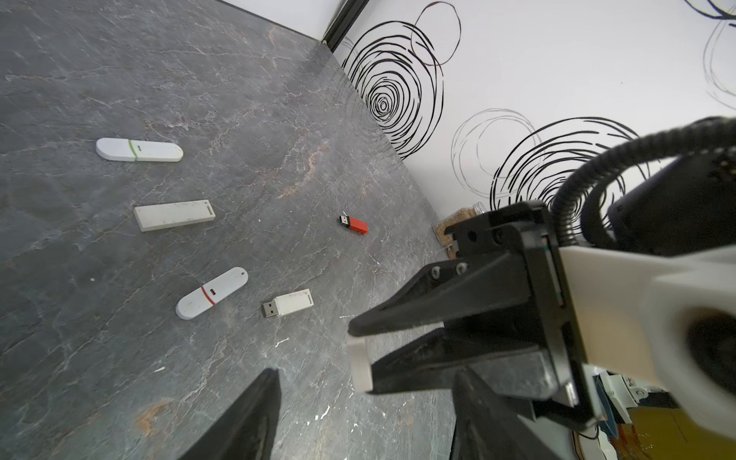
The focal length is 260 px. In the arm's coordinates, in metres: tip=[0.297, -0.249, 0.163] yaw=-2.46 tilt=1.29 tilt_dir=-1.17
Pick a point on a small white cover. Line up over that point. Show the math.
Small white cover: pixel (361, 365)
Where the gripper would land: (351, 382)
Error right in the image: about 0.004 m
Error up in the image: about 0.006 m
Image right, in the arm's axes = (cos(yaw), sin(yaw)) = (cos(-2.46), sin(-2.46)) = (-0.777, -0.630)
Image up, in the arm's axes = (-sin(yaw), cos(yaw)) = (0.630, -0.777)
Move = error right * image right + error up * image up = 0.004 * (-0.777, -0.630) + 0.006 * (0.630, -0.777) = (0.001, -0.007) m
New position = tip + move = (0.297, -0.249) + (0.001, -0.007) = (0.298, -0.256) m
Distance to move = sqrt(0.001^2 + (-0.007)^2) = 0.007 m
Lined up to begin with (within 0.02 m)? 0.007 < 0.02, so yes
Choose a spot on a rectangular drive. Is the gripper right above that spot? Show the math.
Rectangular drive: pixel (175, 215)
Where the gripper would land: (351, 382)
Error right in the image: about -0.081 m
Error up in the image: about 0.130 m
Image right, in the arm's axes = (cos(yaw), sin(yaw)) = (cos(-2.46), sin(-2.46)) = (-0.777, -0.630)
Image up, in the arm's axes = (-sin(yaw), cos(yaw)) = (0.630, -0.777)
Move = error right * image right + error up * image up = -0.081 * (-0.777, -0.630) + 0.130 * (0.630, -0.777) = (0.145, -0.050) m
New position = tip + move = (0.297, -0.249) + (0.145, -0.050) = (0.442, -0.299) m
Distance to move = sqrt(0.145^2 + (-0.050)^2) = 0.153 m
Lined up (within 0.02 m)? 0.153 >= 0.02, so no
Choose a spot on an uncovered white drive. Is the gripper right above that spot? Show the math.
Uncovered white drive: pixel (286, 303)
Where the gripper would land: (351, 382)
Error right in the image: about 0.034 m (measured in the arm's xy plane; from this camera angle, the point appears left of the landing spot)
Error up in the image: about 0.092 m
Image right, in the arm's axes = (cos(yaw), sin(yaw)) = (cos(-2.46), sin(-2.46)) = (-0.777, -0.630)
Image up, in the arm's axes = (-sin(yaw), cos(yaw)) = (0.630, -0.777)
Move = error right * image right + error up * image up = 0.034 * (-0.777, -0.630) + 0.092 * (0.630, -0.777) = (0.032, -0.093) m
New position = tip + move = (0.297, -0.249) + (0.032, -0.093) = (0.329, -0.342) m
Distance to move = sqrt(0.032^2 + (-0.093)^2) = 0.098 m
Lined up (within 0.02 m)? 0.098 >= 0.02, so no
